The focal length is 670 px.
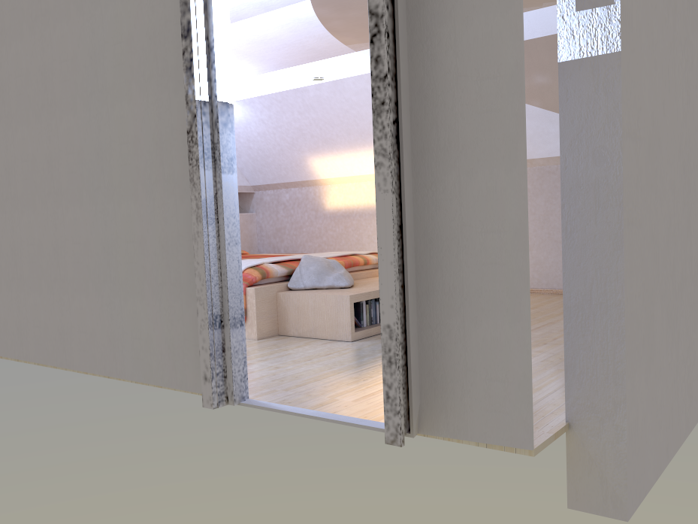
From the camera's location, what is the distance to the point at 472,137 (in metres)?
2.23

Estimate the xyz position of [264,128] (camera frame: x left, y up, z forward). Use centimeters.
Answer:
(98, 154, 773)

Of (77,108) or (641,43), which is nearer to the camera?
(641,43)

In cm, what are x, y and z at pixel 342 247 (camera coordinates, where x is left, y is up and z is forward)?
(8, 17, 795)

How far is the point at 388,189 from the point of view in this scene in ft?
7.35

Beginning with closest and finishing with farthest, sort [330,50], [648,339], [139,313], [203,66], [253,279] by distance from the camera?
[648,339]
[203,66]
[139,313]
[253,279]
[330,50]

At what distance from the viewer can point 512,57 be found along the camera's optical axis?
2.13 metres

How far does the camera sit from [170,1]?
10.1 ft

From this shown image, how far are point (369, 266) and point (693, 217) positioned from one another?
2941 mm

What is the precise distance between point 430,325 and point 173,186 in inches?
59.1

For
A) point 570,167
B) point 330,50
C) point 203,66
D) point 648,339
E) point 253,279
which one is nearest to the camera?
point 570,167

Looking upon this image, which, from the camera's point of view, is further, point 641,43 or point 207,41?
point 207,41

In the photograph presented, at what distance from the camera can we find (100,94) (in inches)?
137

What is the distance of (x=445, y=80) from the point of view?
2.28 m

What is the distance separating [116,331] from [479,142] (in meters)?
2.27

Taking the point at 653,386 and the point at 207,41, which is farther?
the point at 207,41

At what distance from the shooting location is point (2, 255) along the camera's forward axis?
4.24 metres

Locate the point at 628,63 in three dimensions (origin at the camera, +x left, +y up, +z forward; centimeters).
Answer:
(-98, 69, 234)

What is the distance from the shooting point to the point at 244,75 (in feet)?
23.3

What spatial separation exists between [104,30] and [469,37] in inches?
82.5

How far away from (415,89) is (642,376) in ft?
4.47

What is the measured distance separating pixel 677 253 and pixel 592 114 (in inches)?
40.8

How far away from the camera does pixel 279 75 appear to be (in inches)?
275
